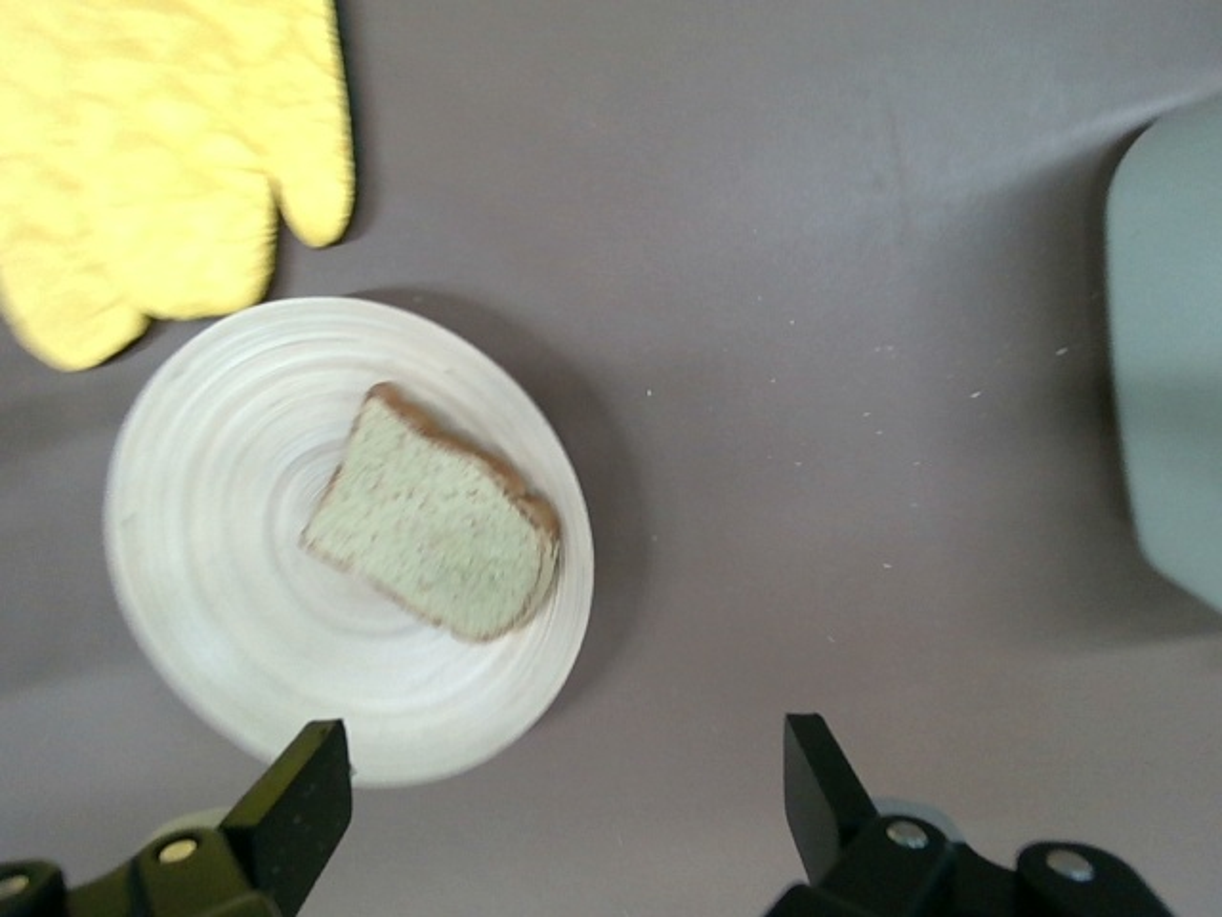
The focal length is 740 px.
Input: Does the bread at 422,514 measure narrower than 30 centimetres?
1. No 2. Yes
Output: 2
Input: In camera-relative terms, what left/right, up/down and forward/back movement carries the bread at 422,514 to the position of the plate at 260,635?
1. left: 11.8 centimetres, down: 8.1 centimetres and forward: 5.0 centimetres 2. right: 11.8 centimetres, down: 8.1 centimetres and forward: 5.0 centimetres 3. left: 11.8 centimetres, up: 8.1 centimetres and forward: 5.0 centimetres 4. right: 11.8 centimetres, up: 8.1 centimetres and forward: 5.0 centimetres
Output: 1
